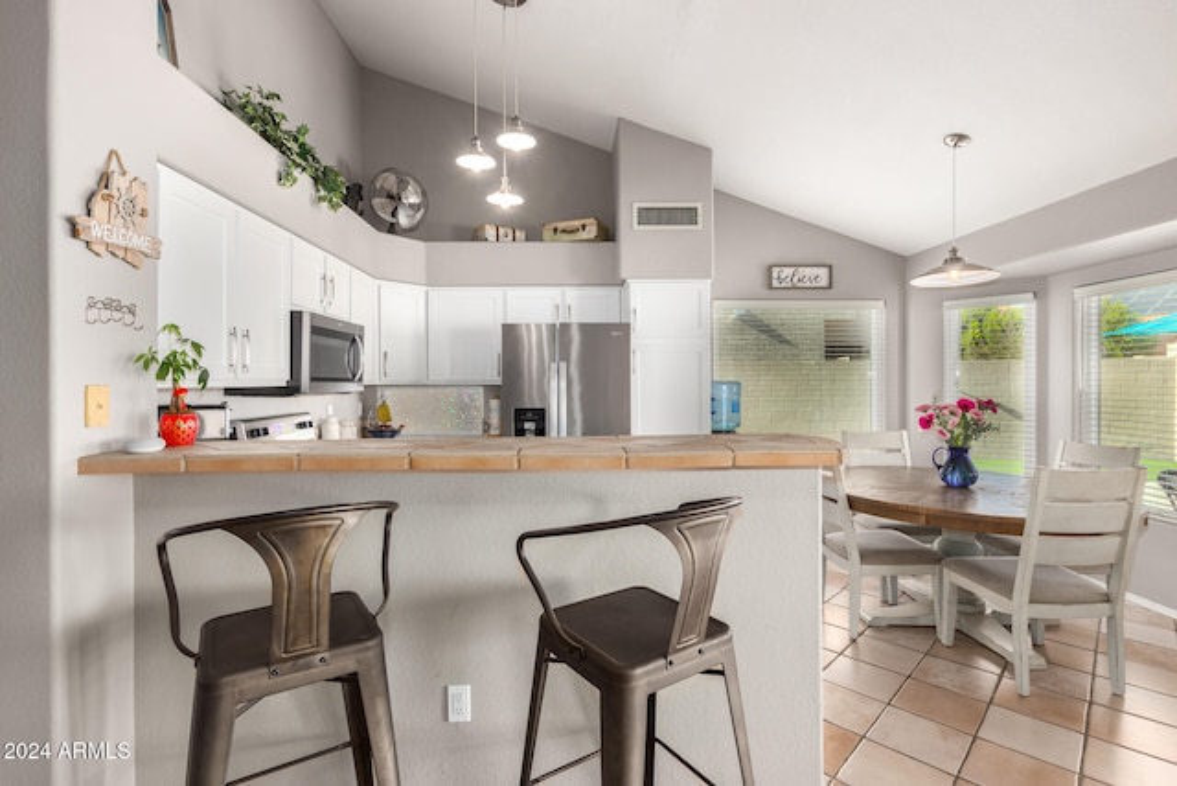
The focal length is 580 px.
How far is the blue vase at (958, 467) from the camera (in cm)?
293.8
